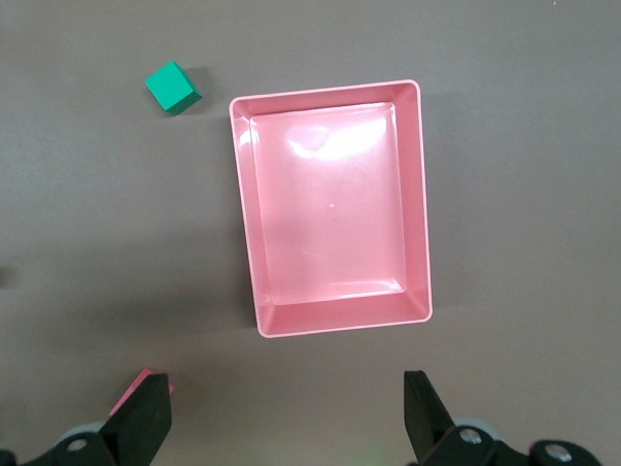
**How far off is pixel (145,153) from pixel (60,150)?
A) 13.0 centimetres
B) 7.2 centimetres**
A) 13.0 centimetres

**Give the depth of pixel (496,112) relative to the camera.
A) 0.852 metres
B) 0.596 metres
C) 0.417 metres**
B) 0.596 metres

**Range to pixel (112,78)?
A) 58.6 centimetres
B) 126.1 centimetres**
A) 58.6 centimetres

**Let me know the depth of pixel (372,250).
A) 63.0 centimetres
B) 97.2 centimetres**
A) 63.0 centimetres

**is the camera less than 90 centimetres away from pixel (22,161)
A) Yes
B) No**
A) Yes

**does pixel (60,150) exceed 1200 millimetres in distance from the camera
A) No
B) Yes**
A) No

